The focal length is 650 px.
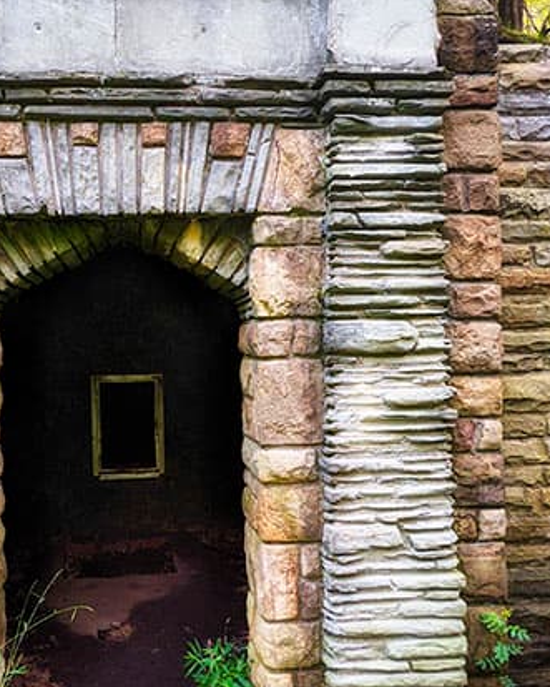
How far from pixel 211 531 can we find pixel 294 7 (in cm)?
442

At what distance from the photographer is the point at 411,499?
2.91 meters

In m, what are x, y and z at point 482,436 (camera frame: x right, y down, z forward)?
(0.91, 0.40, 3.17)

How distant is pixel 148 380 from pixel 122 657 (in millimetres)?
2341

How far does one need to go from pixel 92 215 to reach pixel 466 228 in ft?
5.50

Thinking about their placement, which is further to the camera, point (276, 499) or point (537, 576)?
point (537, 576)

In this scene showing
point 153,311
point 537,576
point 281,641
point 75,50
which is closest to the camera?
point 75,50

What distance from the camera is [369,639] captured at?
9.56ft

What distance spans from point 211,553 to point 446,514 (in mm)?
3126

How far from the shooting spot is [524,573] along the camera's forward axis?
363cm

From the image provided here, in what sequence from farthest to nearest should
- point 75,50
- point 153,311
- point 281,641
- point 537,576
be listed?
point 153,311 → point 537,576 → point 281,641 → point 75,50

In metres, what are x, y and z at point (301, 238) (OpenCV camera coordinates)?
(0.10, -0.47, 2.86)

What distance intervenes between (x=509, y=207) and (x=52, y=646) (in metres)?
3.67

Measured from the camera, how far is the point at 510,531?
11.8 ft

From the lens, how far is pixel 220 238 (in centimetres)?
293

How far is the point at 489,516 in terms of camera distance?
10.6ft

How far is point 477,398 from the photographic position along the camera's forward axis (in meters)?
3.15

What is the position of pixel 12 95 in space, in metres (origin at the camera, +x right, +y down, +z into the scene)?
(-1.08, -1.02, 2.47)

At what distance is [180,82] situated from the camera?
2.62 m

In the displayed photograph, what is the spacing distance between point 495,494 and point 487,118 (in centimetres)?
171

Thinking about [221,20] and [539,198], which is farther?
[539,198]

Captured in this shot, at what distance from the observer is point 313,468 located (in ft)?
9.70

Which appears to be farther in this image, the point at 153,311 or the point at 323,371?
the point at 153,311
